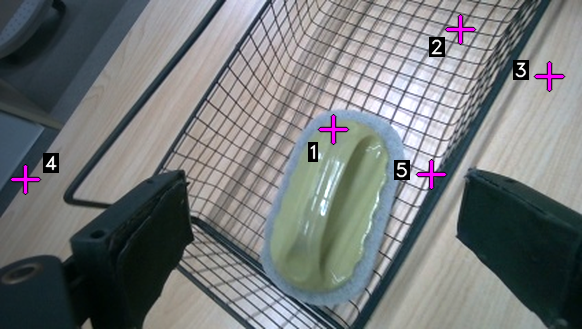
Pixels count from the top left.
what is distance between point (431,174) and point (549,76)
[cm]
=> 10.6 cm.
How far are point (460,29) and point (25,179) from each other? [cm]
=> 152.7 cm.
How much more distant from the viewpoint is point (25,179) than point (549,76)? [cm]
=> 96.9 cm.
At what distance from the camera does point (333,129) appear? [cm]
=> 20.2 cm.
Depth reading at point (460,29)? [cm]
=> 23.0 cm.
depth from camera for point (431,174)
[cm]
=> 21.1 cm.
